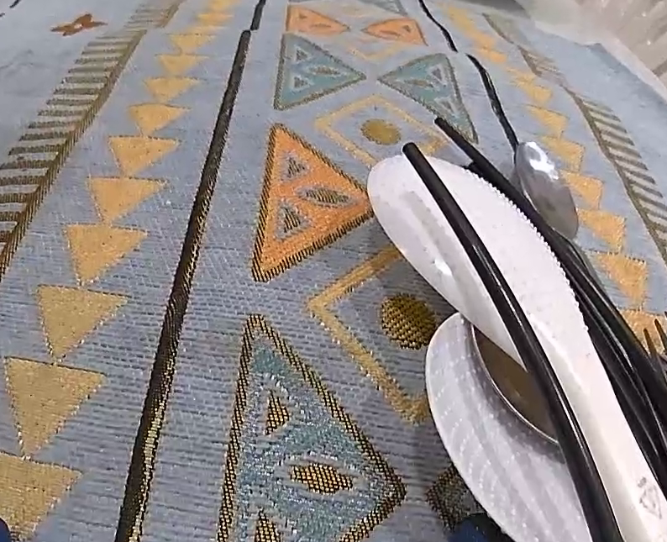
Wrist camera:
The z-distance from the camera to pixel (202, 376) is 128 mm.
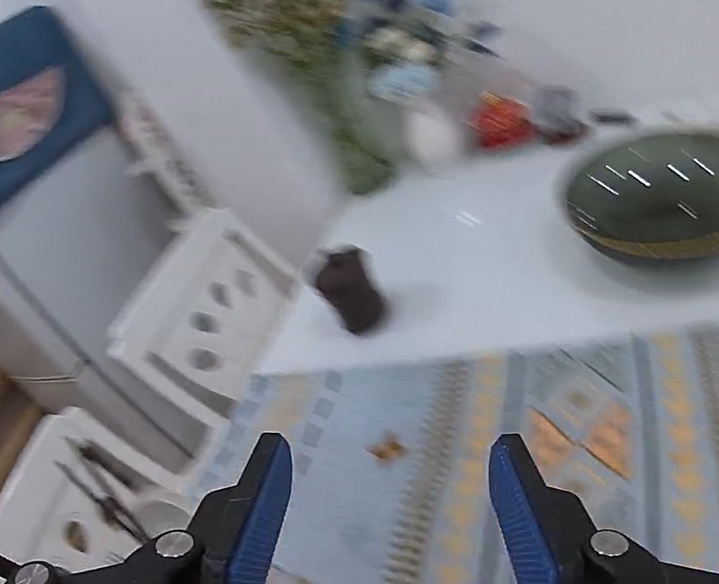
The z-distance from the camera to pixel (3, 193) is 884 mm.
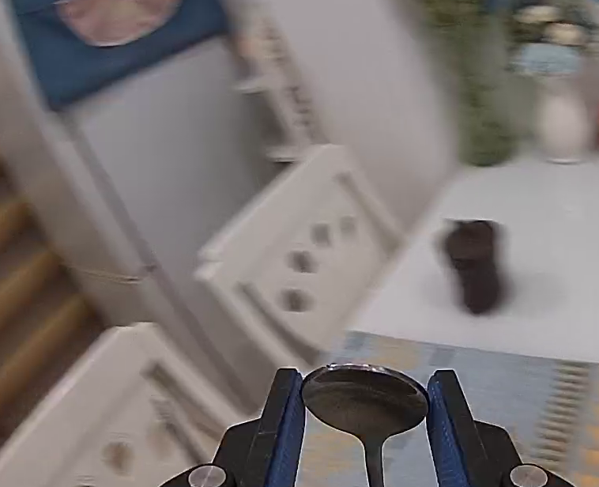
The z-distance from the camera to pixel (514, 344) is 498 mm.
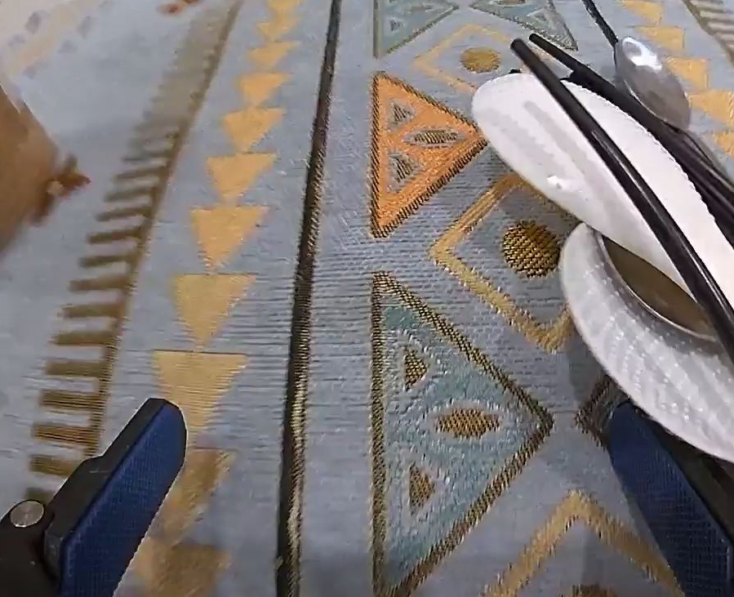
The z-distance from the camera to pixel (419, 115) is 180 mm.
